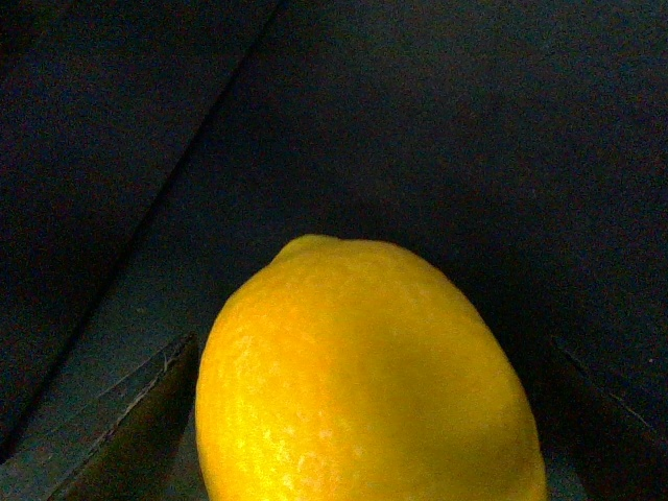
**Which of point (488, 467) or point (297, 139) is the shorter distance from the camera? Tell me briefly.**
Point (488, 467), it seems.

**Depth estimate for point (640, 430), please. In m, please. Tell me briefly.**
About 0.070 metres.

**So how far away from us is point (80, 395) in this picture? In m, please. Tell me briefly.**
Estimated at 0.115 metres.

